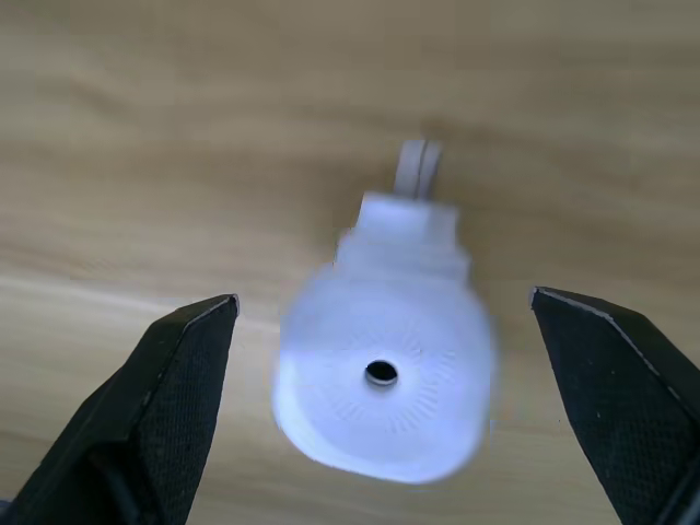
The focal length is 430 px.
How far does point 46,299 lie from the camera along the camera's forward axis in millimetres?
174

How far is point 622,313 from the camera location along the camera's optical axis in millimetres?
77

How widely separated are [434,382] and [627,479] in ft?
0.135

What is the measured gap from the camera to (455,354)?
100mm

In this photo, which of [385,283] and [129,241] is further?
[129,241]

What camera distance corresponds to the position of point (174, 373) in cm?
6.8

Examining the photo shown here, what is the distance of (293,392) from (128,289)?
98mm

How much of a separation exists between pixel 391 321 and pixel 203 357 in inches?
1.65

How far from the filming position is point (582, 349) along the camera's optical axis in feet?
0.272

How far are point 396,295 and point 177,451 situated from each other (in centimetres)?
5.5

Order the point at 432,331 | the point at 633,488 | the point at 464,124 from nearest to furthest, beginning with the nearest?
the point at 633,488
the point at 432,331
the point at 464,124

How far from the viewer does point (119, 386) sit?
62 mm

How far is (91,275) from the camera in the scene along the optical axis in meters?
0.169

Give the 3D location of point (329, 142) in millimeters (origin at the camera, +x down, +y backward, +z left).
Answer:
(-39, -144, 7)

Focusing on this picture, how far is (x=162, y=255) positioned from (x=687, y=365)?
0.158 m

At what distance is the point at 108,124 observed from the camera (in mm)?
156

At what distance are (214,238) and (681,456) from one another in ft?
0.465

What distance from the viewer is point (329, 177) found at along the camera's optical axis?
146mm

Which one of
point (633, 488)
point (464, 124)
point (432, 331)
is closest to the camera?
point (633, 488)

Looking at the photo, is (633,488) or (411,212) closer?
(633,488)

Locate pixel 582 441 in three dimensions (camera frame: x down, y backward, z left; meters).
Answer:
(0.035, -0.082, -0.045)

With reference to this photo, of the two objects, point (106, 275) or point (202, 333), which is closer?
point (202, 333)

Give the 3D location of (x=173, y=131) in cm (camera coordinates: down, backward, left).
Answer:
(-4.6, -15.3, 6.4)
